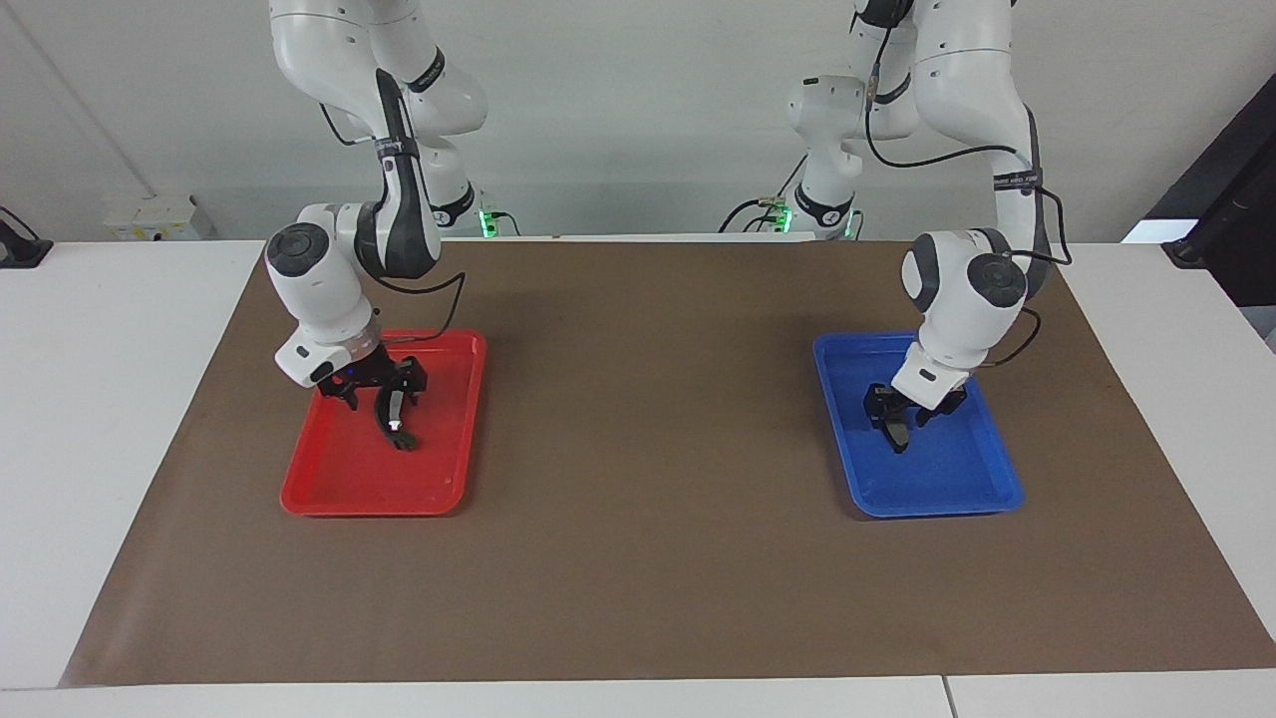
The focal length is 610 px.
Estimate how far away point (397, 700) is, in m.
0.76
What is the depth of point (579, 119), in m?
1.71
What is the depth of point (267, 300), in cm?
113.5
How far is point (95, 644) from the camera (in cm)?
78.9
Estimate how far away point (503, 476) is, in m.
0.94
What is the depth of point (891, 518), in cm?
90.4
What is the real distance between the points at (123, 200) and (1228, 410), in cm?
274.0
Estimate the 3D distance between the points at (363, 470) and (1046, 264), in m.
1.00
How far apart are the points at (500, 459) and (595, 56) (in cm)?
112.1
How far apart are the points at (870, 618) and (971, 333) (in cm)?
40.3
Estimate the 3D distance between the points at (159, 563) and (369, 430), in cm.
32.0
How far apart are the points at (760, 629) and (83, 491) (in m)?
1.00
